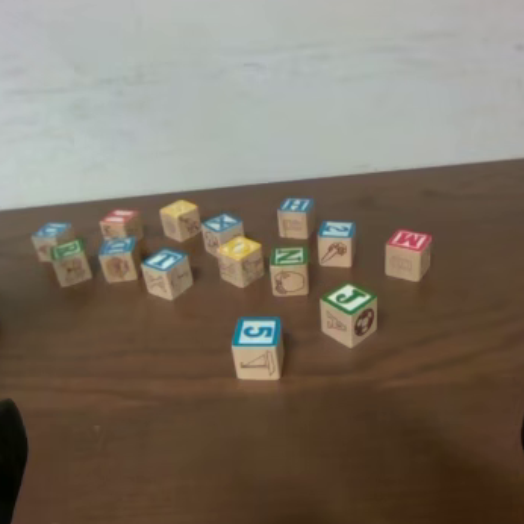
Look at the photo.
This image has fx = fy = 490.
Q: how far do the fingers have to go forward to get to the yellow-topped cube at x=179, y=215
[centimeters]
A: about 39.8 centimetres
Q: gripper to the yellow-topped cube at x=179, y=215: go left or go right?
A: left
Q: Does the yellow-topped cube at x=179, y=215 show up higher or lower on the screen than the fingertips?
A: higher
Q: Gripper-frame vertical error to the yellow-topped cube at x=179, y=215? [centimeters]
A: down: 9.5 centimetres
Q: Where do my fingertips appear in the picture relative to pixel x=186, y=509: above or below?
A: above
